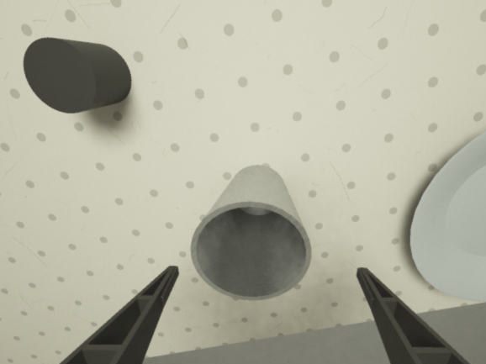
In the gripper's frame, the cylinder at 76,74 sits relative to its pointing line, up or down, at 9.1 cm up.
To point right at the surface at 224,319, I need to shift 4.6 cm to the left and 14.5 cm down.
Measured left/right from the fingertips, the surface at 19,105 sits 18.0 cm to the left.
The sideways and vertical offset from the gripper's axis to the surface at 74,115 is 14.3 cm to the left and 6.4 cm up.
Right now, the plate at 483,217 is 20.5 cm from the gripper tips.
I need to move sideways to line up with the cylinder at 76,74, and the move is 10.5 cm to the left.
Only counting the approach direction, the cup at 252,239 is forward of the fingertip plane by 6.4 cm.
